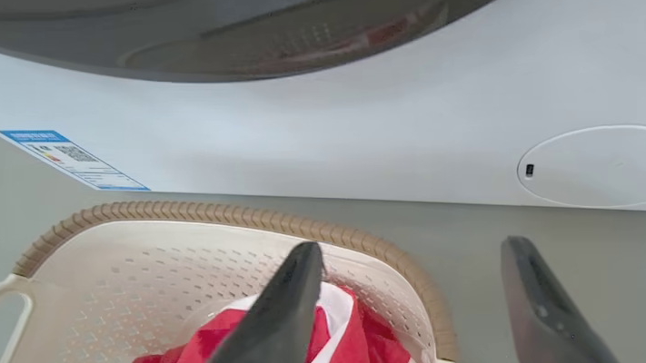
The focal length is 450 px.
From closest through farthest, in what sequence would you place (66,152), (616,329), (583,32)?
1. (583,32)
2. (616,329)
3. (66,152)

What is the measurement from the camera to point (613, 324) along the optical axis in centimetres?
30.3

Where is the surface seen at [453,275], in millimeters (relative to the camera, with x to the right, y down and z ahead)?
(108, 79, 359)

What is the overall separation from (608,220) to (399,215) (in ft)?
0.579

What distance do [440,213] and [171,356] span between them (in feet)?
0.798

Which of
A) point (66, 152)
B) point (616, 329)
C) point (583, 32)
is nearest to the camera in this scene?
point (583, 32)

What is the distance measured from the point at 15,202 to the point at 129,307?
0.951 ft

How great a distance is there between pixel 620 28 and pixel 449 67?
0.075 metres

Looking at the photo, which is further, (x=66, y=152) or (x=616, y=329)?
(x=66, y=152)

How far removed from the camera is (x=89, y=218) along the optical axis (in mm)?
334

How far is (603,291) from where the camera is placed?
1.026ft

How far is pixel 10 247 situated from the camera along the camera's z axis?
557 millimetres

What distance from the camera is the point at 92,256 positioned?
14.09 inches

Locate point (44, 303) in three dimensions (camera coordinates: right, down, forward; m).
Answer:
(-0.195, 0.087, 0.352)

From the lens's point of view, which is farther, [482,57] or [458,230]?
[458,230]

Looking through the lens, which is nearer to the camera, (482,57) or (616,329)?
(482,57)

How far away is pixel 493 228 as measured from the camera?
364mm

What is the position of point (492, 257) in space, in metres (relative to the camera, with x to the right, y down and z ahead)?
(0.140, 0.064, 0.354)

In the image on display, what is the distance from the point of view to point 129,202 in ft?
1.077

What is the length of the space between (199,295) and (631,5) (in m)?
0.351

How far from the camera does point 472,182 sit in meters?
0.329

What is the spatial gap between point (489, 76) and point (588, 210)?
205 millimetres

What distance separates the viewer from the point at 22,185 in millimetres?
593
